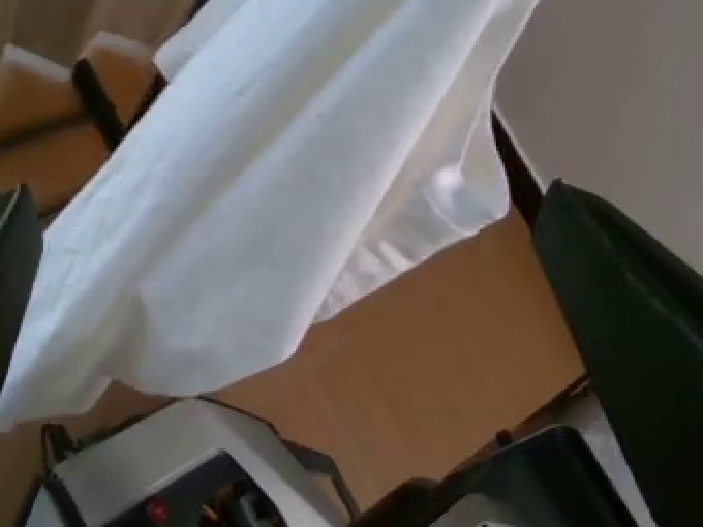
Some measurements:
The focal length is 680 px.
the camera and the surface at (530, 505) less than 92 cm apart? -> yes
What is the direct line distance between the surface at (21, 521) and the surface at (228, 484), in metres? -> approx. 0.296 m
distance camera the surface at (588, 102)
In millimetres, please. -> approx. 1682 mm
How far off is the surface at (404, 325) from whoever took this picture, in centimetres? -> approx. 158.7 cm
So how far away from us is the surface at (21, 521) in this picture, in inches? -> approx. 33.5 in
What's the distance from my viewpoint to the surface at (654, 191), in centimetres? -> approx. 167.7 cm
